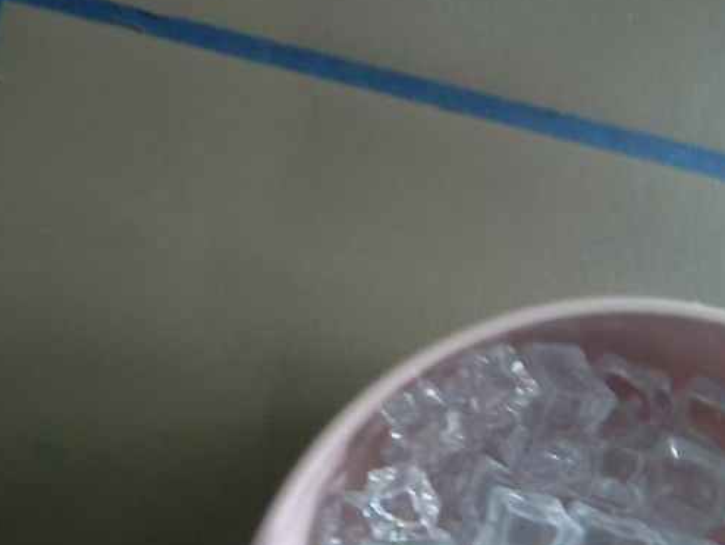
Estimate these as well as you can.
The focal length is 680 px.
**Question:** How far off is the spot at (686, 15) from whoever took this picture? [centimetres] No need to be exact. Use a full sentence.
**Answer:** The distance between the lens and the spot at (686, 15) is 30 cm.

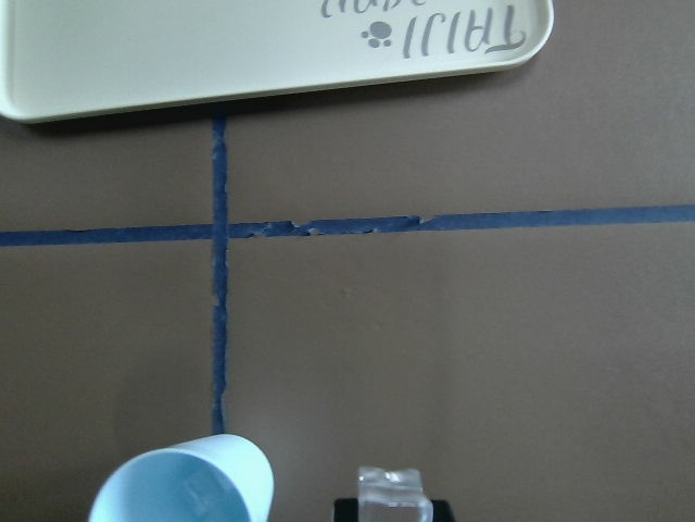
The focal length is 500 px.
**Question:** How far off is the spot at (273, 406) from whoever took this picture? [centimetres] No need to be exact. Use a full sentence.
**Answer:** The distance between the lens and the spot at (273, 406) is 31 cm.

